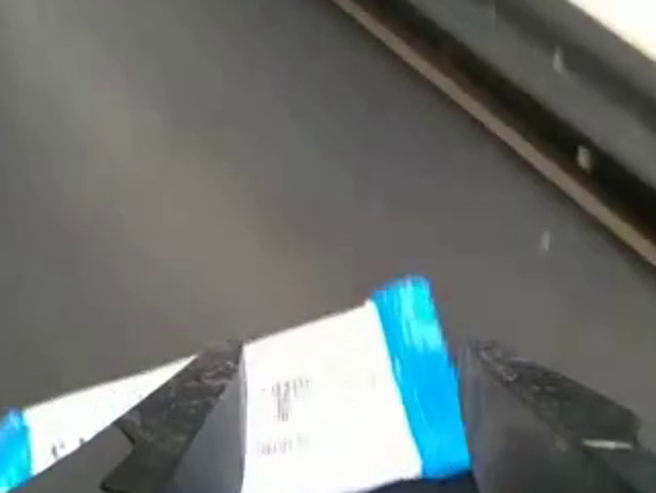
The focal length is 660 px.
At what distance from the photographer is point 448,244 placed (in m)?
0.135

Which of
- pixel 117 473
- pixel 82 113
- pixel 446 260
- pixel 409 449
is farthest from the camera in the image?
pixel 82 113

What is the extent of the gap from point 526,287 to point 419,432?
0.037 metres

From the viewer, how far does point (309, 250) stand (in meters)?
0.139

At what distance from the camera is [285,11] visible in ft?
0.520

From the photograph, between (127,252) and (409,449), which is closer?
(409,449)

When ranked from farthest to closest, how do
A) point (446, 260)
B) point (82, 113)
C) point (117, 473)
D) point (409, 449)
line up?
1. point (82, 113)
2. point (446, 260)
3. point (409, 449)
4. point (117, 473)

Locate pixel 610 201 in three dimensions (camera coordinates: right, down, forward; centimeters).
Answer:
(5.5, -0.9, 13.3)

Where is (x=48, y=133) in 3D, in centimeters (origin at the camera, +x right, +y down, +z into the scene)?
(-6.8, -2.7, 15.7)

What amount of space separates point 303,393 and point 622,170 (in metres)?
0.073

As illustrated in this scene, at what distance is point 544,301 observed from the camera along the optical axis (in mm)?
129

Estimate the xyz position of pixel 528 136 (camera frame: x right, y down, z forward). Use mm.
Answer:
(41, -23, 140)

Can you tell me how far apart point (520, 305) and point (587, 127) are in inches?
1.42

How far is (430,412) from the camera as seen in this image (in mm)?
115

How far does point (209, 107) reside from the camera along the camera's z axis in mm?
153

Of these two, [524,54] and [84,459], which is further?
[524,54]

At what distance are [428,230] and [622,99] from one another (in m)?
0.043

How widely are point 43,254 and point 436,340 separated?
0.089 metres

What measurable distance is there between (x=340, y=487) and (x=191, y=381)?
43 mm

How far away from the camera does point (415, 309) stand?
121 mm

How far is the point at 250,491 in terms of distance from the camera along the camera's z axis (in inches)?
4.55

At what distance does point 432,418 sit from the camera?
11.5 cm
